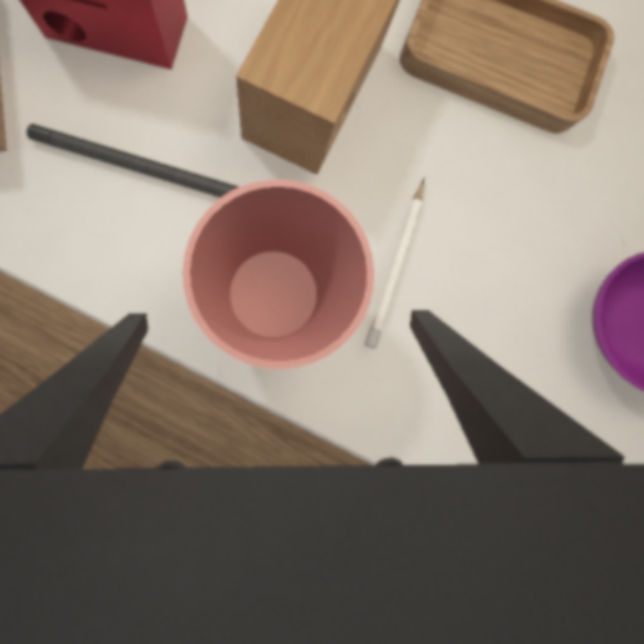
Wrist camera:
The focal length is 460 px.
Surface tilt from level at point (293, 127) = 90 degrees
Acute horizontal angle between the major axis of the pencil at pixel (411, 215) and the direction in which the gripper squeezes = 70 degrees
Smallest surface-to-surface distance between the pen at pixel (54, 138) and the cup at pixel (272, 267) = 2 centimetres
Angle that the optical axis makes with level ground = 81 degrees
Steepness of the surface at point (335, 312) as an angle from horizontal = 81 degrees
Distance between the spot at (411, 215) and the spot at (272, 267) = 9 centimetres
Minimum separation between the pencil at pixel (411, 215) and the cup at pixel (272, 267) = 3 centimetres
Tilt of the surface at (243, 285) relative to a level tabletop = 1 degree
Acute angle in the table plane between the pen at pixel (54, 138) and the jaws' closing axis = 17 degrees
